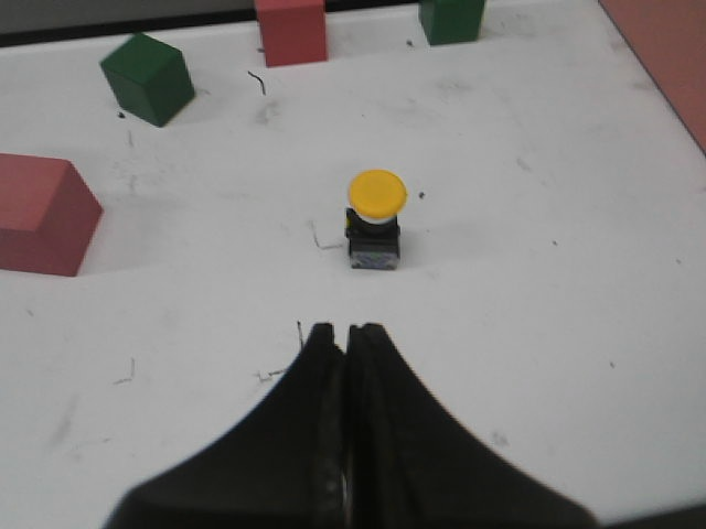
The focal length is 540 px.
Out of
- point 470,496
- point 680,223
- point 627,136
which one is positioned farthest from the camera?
point 627,136

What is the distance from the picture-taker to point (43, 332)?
14.37 inches

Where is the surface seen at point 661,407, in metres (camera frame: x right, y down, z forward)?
(0.194, 0.105, 0.344)

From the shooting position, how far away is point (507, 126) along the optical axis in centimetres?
47.7

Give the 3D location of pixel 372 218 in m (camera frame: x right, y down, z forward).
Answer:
(0.012, -0.013, 0.341)

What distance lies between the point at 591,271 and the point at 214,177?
0.983 ft

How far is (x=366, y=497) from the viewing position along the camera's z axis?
0.081m

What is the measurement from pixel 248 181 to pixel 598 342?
28.5cm

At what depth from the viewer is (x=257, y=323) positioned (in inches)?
14.58

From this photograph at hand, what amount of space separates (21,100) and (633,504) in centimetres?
56.2

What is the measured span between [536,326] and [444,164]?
6.10 inches

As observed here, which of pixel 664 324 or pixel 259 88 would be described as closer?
pixel 664 324

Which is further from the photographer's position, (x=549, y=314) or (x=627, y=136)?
(x=627, y=136)

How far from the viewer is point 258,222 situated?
16.44 inches

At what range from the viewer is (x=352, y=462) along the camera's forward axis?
9.4 centimetres

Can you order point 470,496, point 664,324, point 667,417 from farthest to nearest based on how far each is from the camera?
1. point 664,324
2. point 667,417
3. point 470,496

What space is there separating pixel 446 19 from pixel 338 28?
4.27 inches

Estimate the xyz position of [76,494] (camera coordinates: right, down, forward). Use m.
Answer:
(-0.158, 0.145, 0.311)

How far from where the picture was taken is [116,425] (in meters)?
0.332

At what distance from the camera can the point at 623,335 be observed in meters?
0.370

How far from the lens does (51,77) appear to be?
50.2cm

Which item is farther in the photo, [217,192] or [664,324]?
[217,192]

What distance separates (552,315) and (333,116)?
248 mm
